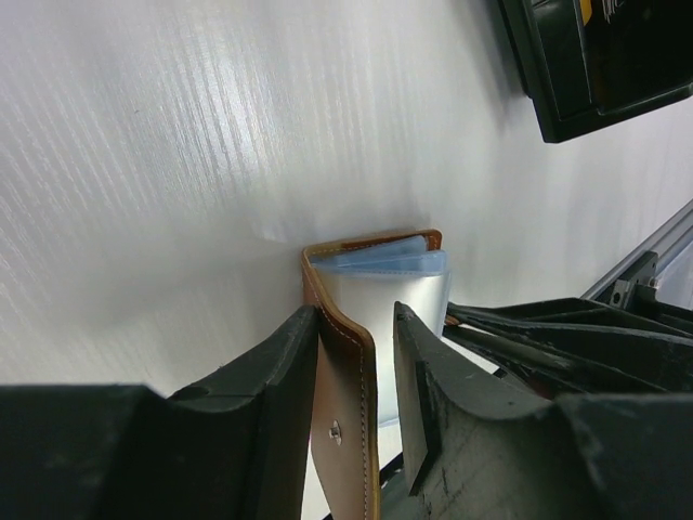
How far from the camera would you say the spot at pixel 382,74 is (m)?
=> 0.184m
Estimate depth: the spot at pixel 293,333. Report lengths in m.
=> 0.113m
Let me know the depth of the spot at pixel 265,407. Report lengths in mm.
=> 61mm
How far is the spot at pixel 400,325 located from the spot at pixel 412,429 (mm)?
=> 41mm
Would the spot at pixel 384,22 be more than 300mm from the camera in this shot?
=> no
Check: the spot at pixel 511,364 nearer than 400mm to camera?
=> yes
